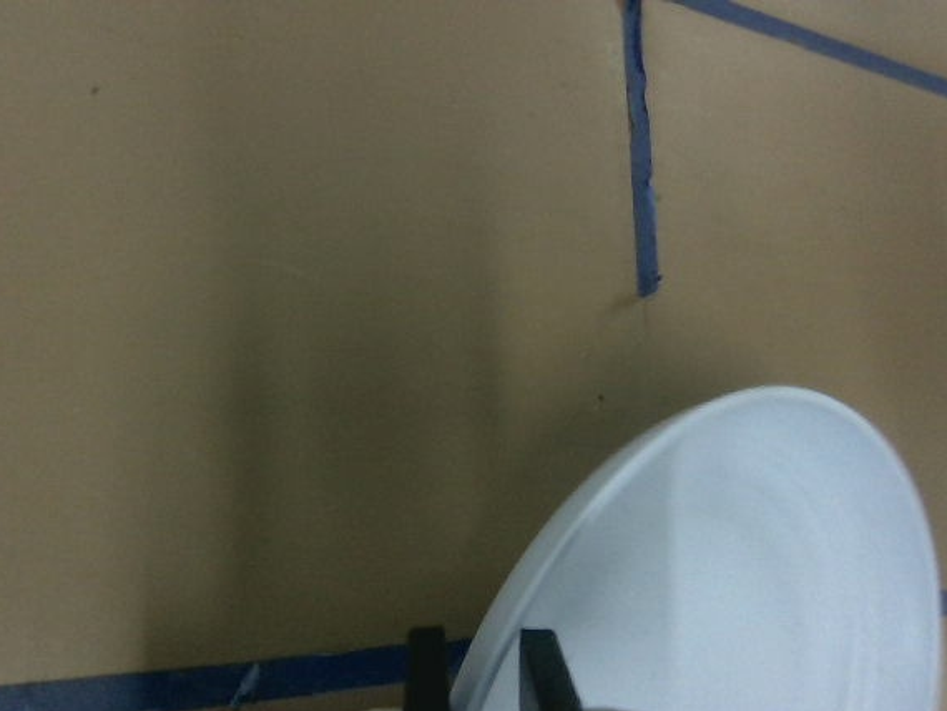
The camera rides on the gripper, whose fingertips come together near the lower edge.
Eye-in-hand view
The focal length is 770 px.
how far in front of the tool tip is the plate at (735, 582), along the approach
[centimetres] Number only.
8.3
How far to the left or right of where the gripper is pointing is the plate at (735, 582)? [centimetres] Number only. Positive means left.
-8.5
